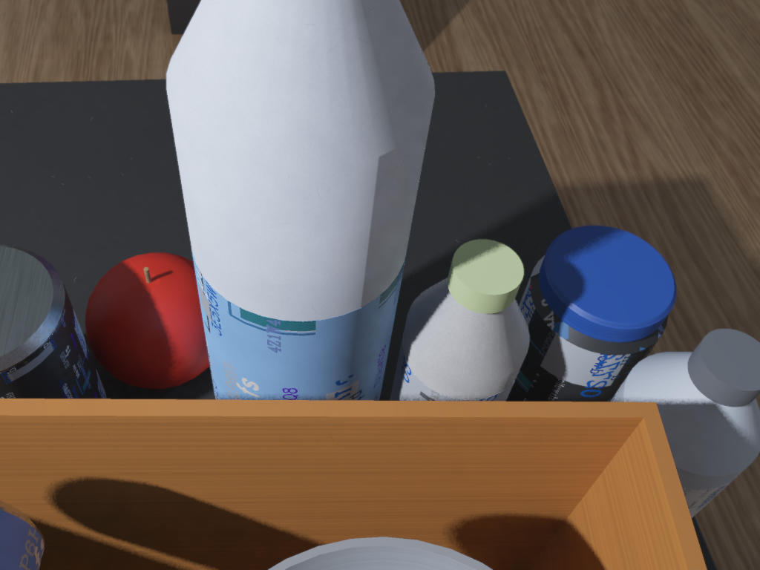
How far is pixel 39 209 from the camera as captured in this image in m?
0.510

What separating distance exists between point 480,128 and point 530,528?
14.04 inches

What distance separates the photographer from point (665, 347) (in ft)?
4.275

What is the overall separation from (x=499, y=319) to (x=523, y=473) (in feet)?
0.222

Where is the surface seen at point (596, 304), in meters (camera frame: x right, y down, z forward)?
(0.103, 0.009, 0.360)

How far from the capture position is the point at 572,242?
384 mm

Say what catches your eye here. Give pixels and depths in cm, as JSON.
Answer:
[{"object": "jar", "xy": [591, 315], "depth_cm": 35.6}]

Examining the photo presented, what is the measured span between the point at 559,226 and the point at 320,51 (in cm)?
36.5

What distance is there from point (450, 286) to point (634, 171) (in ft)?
4.508

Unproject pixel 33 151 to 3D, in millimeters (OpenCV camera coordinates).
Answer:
(-248, -95, 543)

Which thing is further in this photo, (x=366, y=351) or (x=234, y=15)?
(x=366, y=351)

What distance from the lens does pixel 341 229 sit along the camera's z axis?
0.815 feet

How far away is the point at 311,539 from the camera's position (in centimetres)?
33.1

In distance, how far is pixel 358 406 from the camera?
0.811 feet

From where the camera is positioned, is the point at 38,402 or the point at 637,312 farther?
the point at 637,312

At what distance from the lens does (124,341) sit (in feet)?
1.265

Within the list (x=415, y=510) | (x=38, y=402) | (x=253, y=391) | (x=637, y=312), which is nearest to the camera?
(x=38, y=402)

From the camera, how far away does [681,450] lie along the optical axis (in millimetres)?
322
